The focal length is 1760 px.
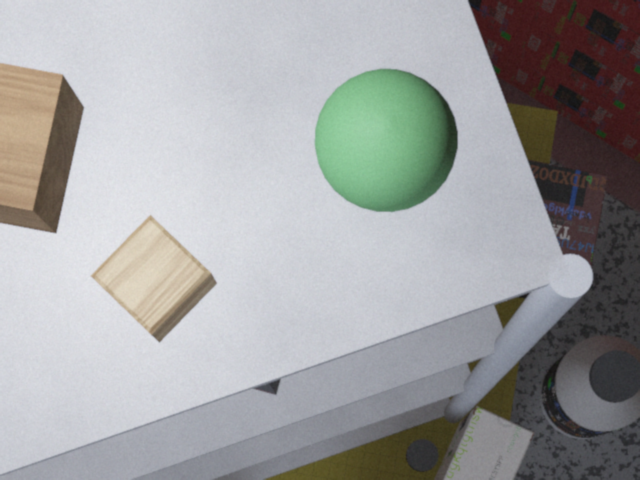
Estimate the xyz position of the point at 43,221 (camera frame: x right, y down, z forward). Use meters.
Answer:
(-0.082, -0.005, 0.522)

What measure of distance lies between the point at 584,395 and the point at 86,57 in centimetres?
57.6

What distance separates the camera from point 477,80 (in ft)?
1.802

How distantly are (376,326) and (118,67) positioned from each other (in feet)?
0.376

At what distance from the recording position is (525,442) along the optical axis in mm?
1017

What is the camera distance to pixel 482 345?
2.475ft

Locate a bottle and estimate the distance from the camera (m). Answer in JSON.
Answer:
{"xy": [593, 388], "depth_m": 1.037}

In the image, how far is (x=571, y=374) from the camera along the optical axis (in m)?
1.068

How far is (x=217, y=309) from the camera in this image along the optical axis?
1.770ft

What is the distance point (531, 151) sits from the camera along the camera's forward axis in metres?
1.219

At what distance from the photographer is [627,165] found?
7.130ft

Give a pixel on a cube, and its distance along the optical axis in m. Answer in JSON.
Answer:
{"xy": [154, 278], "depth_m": 0.516}

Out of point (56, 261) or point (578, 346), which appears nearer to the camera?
point (56, 261)

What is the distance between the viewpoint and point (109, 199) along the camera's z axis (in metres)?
0.546

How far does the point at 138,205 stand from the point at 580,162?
1.675m

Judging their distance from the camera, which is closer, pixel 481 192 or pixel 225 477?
pixel 481 192

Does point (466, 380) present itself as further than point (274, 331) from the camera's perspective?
Yes

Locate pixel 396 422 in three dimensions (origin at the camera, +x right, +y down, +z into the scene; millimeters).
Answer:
(51, 123, 1184)

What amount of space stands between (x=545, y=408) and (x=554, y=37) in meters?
0.833
